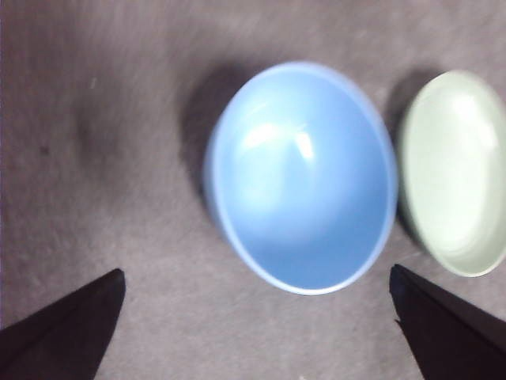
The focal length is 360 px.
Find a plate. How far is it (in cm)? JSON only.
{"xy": [455, 169], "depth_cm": 37.8}
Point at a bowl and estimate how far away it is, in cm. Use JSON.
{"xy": [304, 178], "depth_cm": 26.9}
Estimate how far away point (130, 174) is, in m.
0.214
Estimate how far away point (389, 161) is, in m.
0.257
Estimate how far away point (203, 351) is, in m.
0.228
